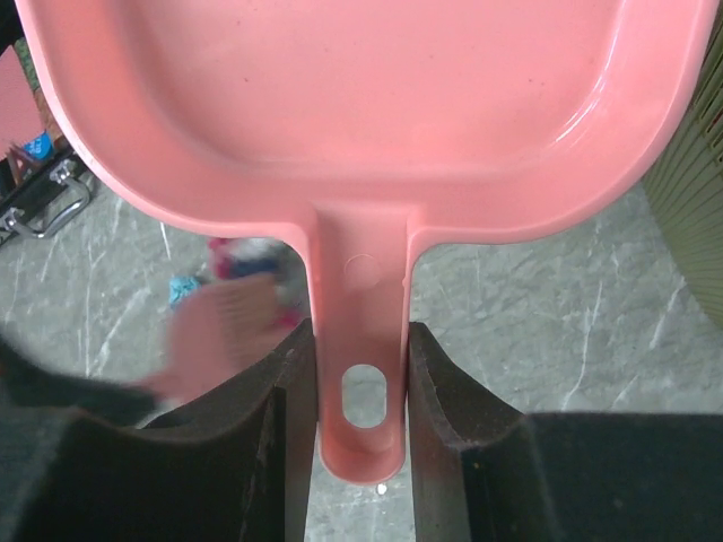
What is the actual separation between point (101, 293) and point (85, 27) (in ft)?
1.66

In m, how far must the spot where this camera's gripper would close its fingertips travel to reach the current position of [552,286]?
0.27

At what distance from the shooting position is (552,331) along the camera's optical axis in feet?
1.21

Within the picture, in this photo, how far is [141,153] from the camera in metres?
0.12

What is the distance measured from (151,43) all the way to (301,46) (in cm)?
3.7

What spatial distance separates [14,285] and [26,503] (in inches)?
27.86

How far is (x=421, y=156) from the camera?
13.0cm

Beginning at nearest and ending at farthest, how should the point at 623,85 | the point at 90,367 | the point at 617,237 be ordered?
the point at 623,85, the point at 617,237, the point at 90,367

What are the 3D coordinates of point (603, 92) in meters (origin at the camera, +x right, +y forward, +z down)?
(0.058, 0.115, -0.043)

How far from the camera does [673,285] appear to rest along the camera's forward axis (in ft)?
1.11

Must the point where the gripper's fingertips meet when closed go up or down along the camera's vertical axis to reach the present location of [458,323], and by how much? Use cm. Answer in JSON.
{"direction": "down", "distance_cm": 2.5}

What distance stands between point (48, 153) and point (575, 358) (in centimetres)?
58.9

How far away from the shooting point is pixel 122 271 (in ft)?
1.79

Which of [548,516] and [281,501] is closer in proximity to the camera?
[548,516]

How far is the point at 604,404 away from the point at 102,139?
36.2 centimetres

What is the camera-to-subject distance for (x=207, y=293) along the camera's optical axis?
394mm

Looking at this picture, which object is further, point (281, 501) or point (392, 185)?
point (392, 185)

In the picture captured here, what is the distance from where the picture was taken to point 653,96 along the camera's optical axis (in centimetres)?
10.2

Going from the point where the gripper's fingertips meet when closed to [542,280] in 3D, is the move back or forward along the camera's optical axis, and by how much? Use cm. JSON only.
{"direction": "forward", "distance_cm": 22.5}

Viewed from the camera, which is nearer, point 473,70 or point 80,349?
point 473,70

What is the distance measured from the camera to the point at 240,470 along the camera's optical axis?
6.4 centimetres

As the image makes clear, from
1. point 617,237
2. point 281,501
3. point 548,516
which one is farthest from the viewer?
point 617,237

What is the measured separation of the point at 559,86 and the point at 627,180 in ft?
0.10

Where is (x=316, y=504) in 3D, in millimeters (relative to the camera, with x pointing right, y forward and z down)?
(-40, 442, 209)

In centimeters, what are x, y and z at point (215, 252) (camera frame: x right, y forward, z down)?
(-14.3, 48.8, -1.8)

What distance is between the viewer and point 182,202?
0.384 ft

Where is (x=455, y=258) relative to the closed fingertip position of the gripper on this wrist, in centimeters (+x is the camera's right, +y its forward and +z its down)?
(7.7, 25.2, -2.9)
